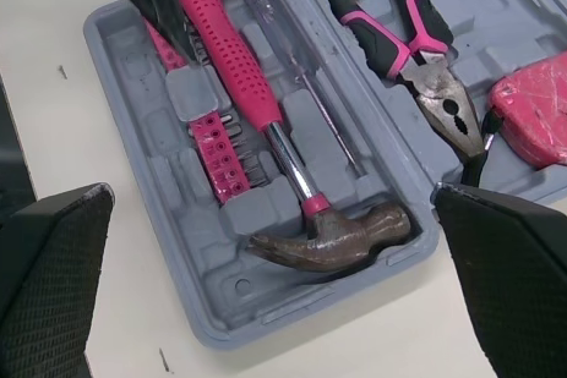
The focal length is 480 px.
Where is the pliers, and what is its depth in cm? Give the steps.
Location: (415, 65)
Edges: (369, 67), (443, 18)
Apparent size = sqrt((443 - 369)^2 + (67 - 18)^2) = 89 px
Physical size ≈ 5.0 cm
Distance = focal length * physical size / apparent size = 480 * 5.0 / 89 = 27.0 cm
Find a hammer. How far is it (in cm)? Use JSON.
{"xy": [342, 242], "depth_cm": 21.4}
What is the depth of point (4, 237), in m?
0.070
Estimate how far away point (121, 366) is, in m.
0.220
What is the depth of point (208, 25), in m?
0.265
